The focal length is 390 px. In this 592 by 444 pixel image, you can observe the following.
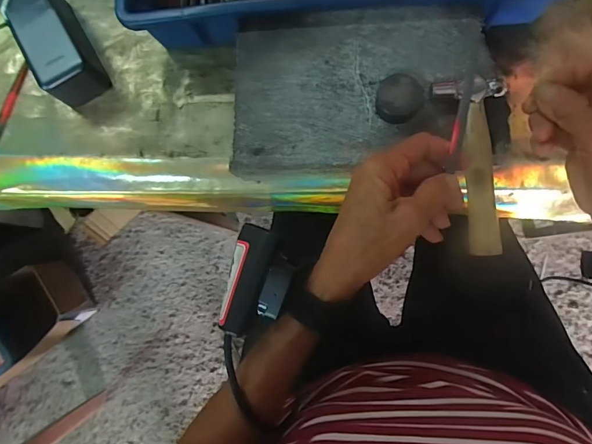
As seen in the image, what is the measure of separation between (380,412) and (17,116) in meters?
0.469

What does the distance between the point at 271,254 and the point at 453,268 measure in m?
0.318

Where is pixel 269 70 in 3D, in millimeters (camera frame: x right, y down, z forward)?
(-24, -141, 361)

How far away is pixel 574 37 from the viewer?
0.386 m

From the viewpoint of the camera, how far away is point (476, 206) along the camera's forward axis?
32.0 cm

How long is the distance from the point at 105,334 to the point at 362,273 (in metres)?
0.893

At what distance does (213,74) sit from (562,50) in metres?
0.364

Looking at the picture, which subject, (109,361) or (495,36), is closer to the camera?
(495,36)

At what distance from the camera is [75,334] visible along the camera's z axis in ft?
3.130

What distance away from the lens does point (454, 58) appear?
34.4 centimetres

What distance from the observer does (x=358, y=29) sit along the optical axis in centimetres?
35.6

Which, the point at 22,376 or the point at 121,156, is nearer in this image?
the point at 121,156

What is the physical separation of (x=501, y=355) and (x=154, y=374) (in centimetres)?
78.5

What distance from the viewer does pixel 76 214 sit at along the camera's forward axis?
82.7 cm

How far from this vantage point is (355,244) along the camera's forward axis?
241 millimetres

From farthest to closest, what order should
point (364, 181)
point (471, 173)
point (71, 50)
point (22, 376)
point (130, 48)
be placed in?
point (22, 376) → point (130, 48) → point (71, 50) → point (471, 173) → point (364, 181)

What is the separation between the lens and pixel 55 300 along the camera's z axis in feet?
2.722

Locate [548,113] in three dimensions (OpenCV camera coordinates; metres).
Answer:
(0.177, -0.076, 0.267)

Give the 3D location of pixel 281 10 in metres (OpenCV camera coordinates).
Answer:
(-0.013, -0.196, 0.358)

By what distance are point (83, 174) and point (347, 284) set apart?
339 millimetres

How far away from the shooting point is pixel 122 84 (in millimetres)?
433

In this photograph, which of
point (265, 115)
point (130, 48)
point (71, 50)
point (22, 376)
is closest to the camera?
point (265, 115)

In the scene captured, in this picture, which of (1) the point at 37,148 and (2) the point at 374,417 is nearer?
(2) the point at 374,417
